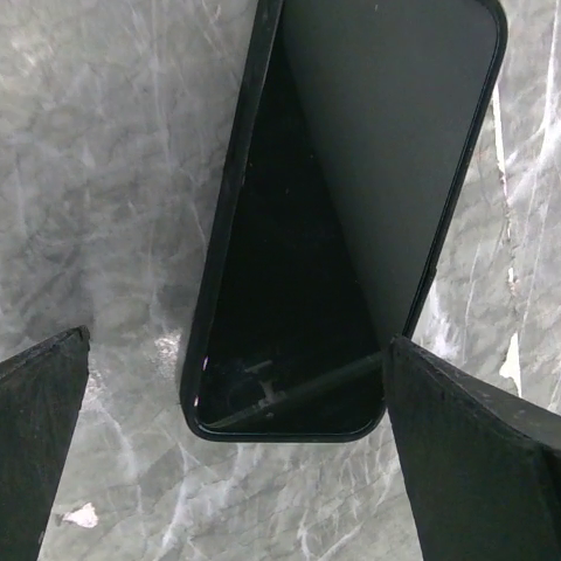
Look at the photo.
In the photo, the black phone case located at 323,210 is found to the right of the gripper.
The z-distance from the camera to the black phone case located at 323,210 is 15.2 centimetres.
